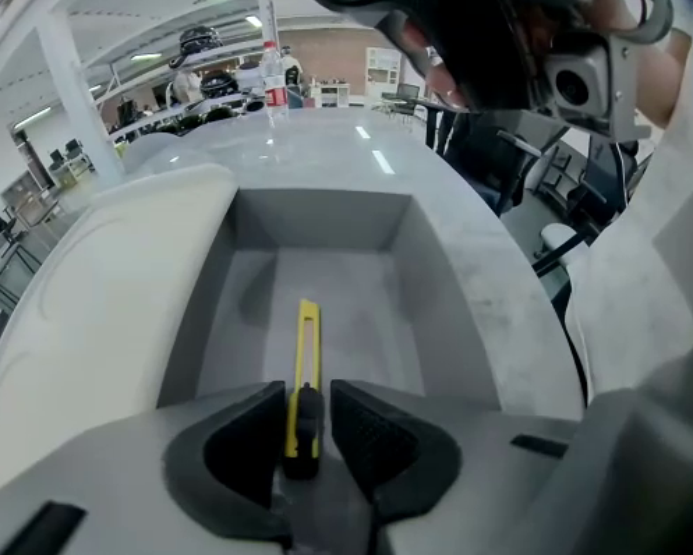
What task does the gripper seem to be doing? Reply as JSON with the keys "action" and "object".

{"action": "picking up or putting down", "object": "yellow utility knife"}

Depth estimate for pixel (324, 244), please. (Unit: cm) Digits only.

17.5

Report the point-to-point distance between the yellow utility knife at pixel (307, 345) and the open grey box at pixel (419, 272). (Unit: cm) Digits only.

8.4

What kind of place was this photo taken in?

It was taken indoors, in a large room that looks like a lab or workshop.

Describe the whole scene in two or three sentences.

A gripper with two dark fingers is positioned around a yellow and black utility knife in an open grey box. The box sits on a pale, glossy tabletop next to a large white object, with a clear bottle with a red cap and label further back. Behind are shelves, chairs and ceiling lights, and a hand holds a dark device with a camera at the upper right.

